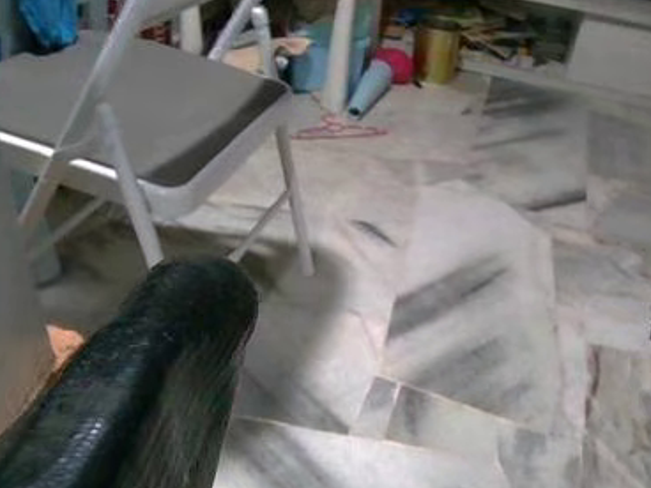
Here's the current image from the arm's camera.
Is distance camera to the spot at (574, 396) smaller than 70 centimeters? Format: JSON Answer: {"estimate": false}
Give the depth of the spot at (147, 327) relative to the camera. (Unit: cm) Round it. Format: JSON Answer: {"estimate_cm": 7}
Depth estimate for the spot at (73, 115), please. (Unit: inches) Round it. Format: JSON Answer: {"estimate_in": 32}
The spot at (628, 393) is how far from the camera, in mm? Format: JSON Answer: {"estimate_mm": 1153}
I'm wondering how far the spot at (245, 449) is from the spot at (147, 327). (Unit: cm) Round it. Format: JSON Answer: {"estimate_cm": 99}
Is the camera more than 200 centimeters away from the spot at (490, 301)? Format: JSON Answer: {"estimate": false}
